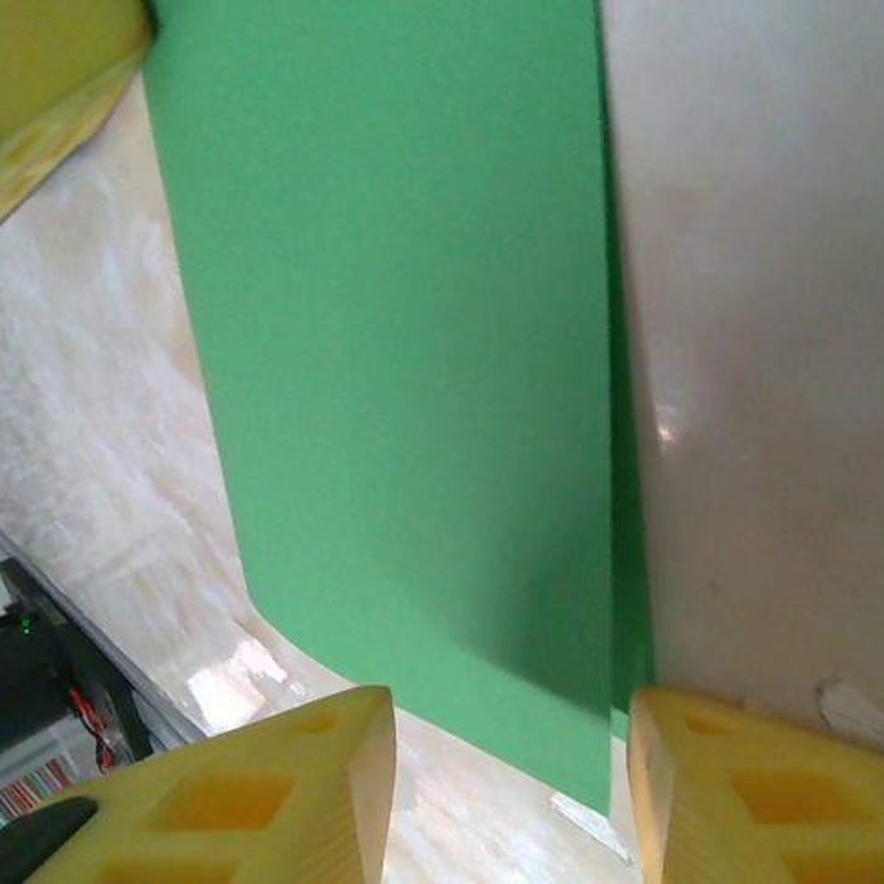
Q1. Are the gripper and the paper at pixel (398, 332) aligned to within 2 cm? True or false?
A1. false

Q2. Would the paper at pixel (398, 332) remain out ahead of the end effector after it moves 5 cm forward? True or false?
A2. false

